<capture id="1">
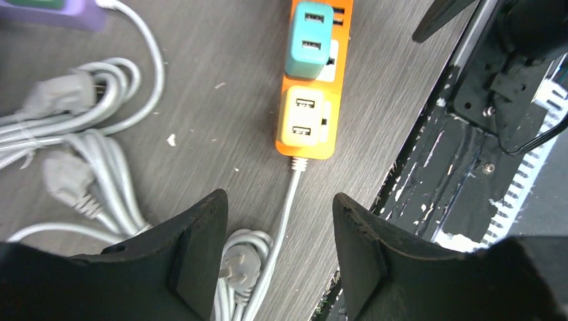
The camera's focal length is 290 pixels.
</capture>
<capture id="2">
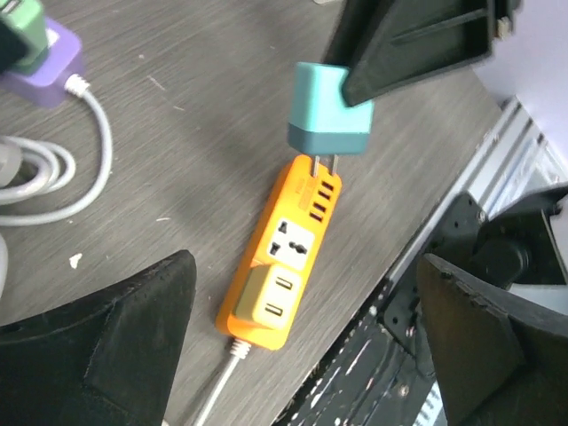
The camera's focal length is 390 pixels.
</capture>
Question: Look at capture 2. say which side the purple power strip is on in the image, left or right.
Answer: left

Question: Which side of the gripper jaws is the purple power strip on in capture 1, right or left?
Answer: left

